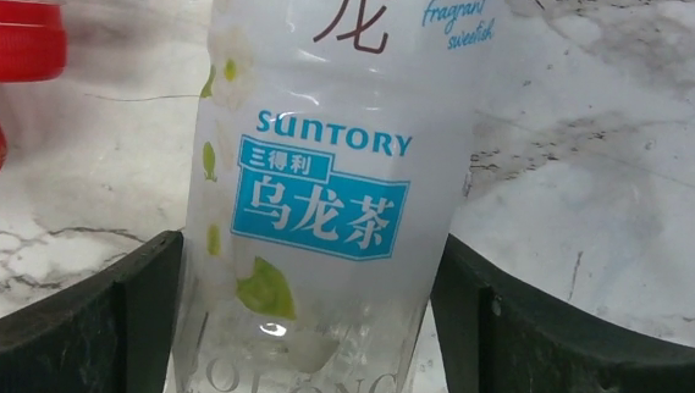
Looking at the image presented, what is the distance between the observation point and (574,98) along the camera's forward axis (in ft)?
0.523

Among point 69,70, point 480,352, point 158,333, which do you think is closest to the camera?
point 480,352

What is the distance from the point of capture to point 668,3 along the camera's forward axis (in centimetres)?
15.2

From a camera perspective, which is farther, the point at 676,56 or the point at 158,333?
the point at 676,56

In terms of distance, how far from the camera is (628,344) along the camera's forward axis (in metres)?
0.072

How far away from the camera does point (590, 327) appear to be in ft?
0.269

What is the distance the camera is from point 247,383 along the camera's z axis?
0.381ft

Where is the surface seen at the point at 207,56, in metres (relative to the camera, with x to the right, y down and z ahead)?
(-0.042, -0.042, 0.155)

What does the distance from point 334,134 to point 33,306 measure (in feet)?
0.207

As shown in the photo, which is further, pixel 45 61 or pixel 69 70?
pixel 69 70

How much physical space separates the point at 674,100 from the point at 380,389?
122 mm

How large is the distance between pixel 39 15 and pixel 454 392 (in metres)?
0.129

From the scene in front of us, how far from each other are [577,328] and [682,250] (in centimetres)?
11.8

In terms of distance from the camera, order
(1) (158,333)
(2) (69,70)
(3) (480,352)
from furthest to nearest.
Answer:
(2) (69,70), (1) (158,333), (3) (480,352)

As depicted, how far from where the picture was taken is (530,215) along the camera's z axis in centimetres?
17.0

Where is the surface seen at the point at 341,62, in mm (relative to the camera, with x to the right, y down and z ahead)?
(-1, -26, 101)

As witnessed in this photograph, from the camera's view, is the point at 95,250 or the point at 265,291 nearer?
the point at 265,291

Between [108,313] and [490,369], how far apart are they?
0.070 metres

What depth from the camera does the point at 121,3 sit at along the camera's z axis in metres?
0.150

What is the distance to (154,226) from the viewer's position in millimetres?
170

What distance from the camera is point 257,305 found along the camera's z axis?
11.2cm

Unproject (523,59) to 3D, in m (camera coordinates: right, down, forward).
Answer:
(0.052, -0.041, 0.156)

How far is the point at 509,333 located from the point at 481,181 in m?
0.087
